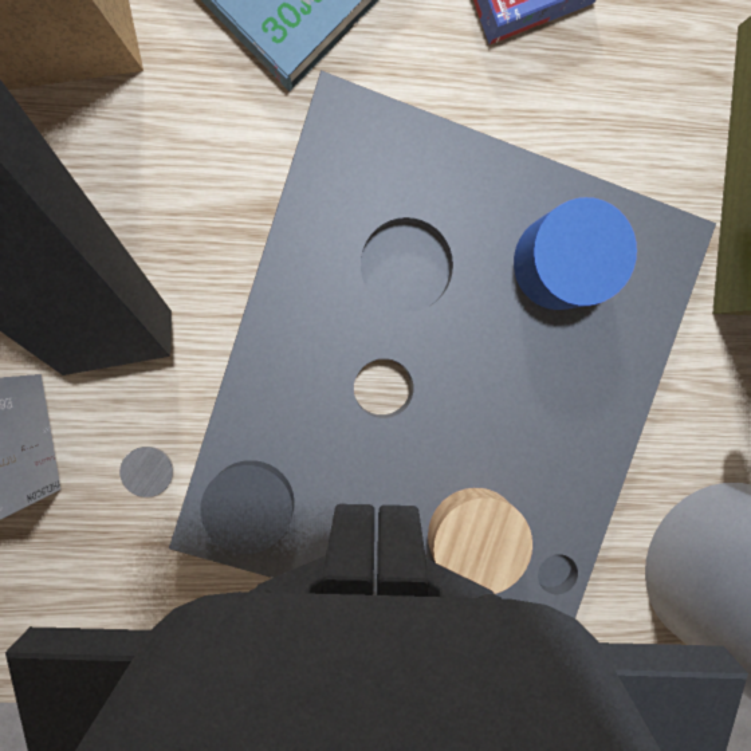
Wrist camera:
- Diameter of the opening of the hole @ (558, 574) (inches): 0.8
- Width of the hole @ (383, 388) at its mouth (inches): 1.0
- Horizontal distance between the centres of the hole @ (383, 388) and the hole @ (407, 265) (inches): 2.2
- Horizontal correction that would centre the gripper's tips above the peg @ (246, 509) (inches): 2.1
